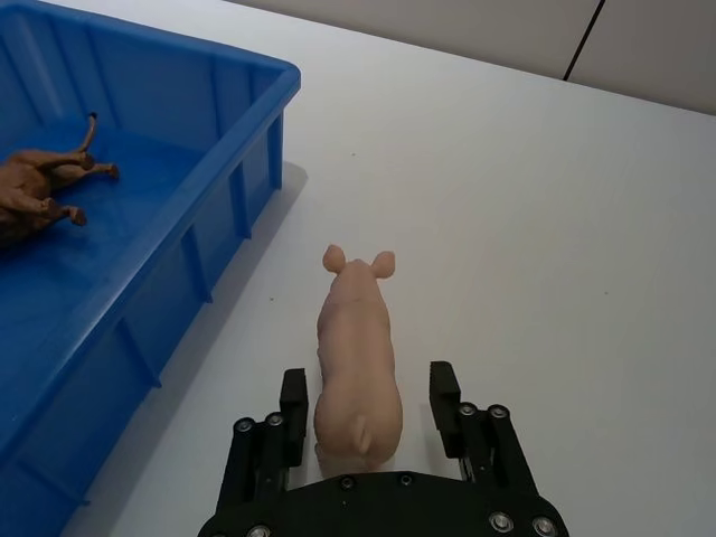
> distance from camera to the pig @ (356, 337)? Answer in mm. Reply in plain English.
It's roughly 158 mm from the lens.
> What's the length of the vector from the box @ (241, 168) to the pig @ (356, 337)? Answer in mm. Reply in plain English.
I get 99 mm.
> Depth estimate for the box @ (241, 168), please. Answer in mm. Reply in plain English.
About 203 mm.
